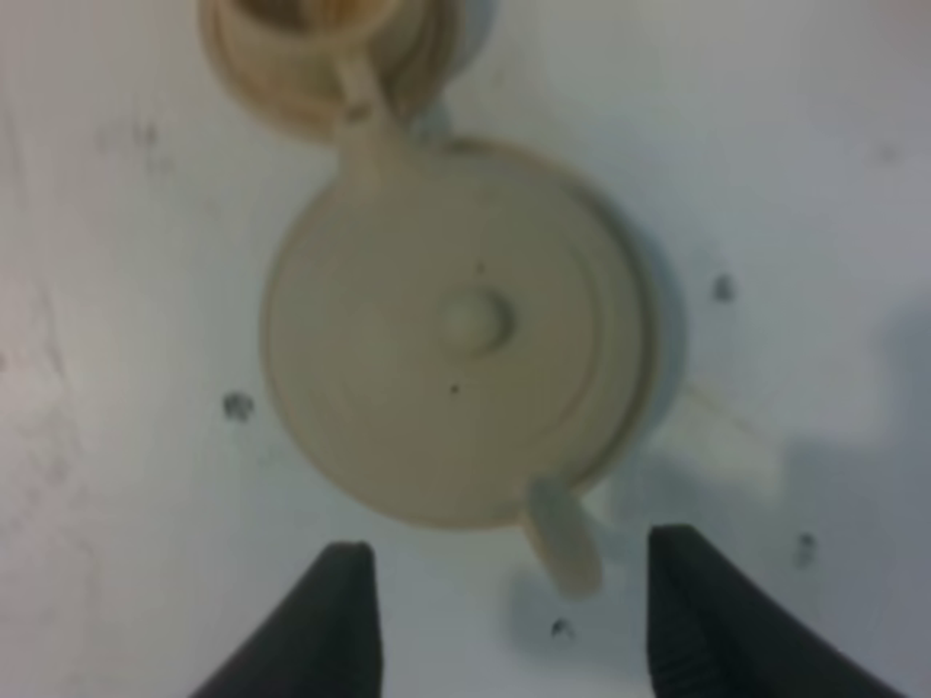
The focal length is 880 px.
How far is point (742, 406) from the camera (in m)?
0.249
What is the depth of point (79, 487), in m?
0.239
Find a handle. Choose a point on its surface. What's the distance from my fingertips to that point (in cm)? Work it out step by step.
Where the fingertips would meet: at (487, 571), depth ≈ 12.0 cm
Handle: at (557, 531), depth ≈ 24.0 cm
Ahead = object depth - fingertip depth = 24.0 - 12.0 = 12.0 cm
Right of the fingertips ≈ 2.2 cm
Down from the fingertips ≈ 1.9 cm
Total distance = √(ahead² + right² + down²) = √(12.0² + 2.2² + 1.9²) = 12.3 cm
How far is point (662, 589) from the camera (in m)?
0.107
